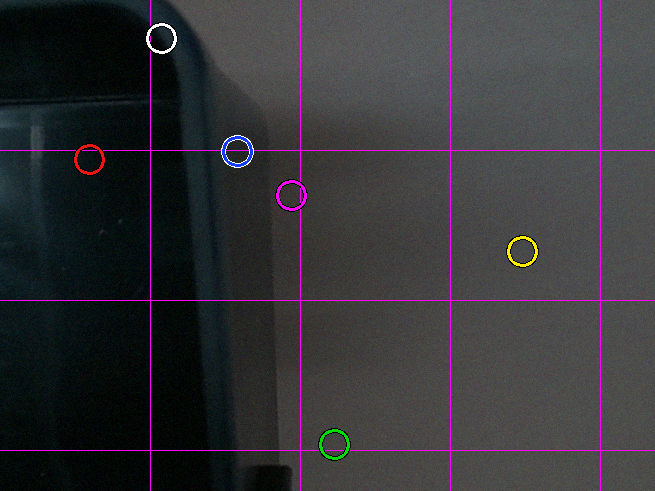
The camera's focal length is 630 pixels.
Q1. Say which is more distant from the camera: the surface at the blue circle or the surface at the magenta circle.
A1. surface at the magenta circle

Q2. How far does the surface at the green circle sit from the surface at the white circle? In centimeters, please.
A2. 28.6

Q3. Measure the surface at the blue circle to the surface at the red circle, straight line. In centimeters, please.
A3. 9.0

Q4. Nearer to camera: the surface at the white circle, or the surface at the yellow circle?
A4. surface at the white circle

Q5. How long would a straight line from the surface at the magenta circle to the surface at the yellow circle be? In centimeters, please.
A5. 11.6

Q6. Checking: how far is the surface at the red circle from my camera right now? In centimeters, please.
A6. 17.5

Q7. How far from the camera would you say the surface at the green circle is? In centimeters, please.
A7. 33.4

